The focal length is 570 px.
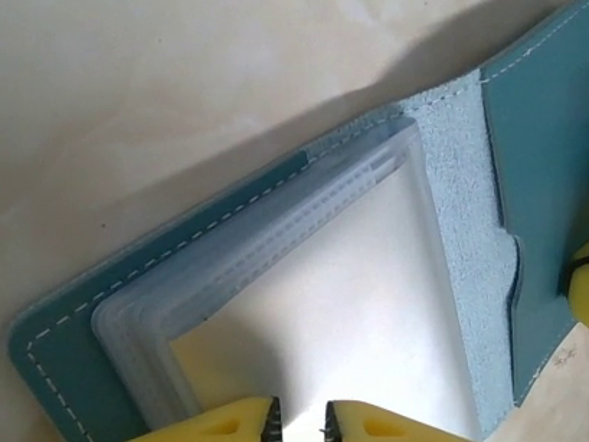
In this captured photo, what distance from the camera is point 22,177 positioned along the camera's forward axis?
0.08 meters

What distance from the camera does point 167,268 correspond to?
8.8 centimetres

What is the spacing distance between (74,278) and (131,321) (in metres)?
0.01

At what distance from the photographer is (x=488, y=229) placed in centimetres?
13.3

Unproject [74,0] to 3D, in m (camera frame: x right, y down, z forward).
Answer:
(-0.030, -0.030, 0.078)

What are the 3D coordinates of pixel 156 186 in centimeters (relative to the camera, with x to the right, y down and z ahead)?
(-2.2, -0.5, 9.1)

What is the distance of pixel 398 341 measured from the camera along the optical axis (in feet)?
0.38

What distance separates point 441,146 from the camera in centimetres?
11.5

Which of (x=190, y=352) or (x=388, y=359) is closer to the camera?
(x=190, y=352)

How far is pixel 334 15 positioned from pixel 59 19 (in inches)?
1.96

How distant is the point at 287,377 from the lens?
98 millimetres

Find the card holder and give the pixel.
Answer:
(537, 156)

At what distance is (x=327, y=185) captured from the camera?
9.7 centimetres

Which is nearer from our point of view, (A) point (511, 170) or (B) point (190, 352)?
(B) point (190, 352)

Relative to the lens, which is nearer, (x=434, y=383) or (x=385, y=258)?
(x=385, y=258)

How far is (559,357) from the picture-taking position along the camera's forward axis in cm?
19.1

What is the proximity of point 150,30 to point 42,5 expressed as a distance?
0.01 meters

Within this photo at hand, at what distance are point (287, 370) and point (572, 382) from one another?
14.9 cm
